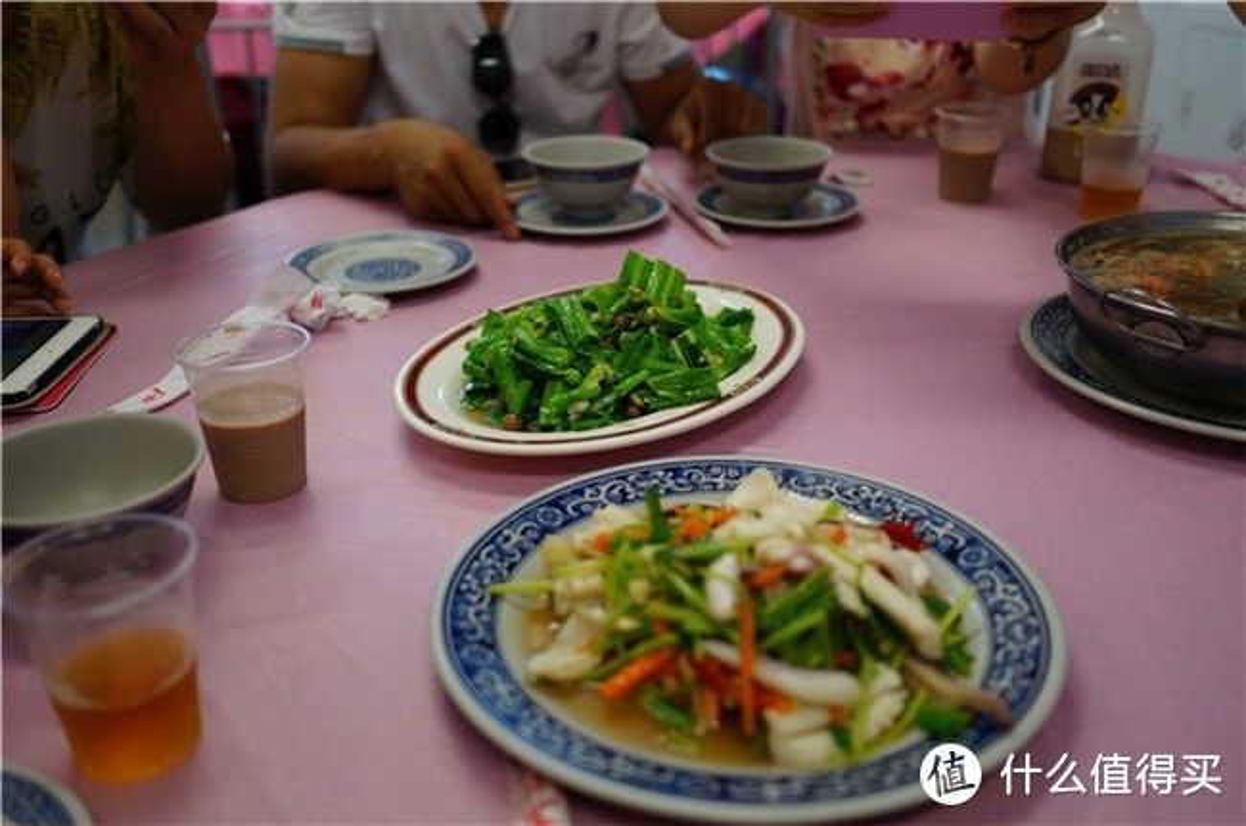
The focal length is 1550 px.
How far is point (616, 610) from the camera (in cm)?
76.6
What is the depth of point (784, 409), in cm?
99.5
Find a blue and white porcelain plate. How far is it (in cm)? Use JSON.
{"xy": [386, 261], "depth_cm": 122.4}
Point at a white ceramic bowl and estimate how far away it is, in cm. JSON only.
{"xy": [587, 171], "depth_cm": 128.2}
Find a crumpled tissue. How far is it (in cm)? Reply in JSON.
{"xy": [336, 307], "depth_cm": 112.3}
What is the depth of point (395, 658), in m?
0.80
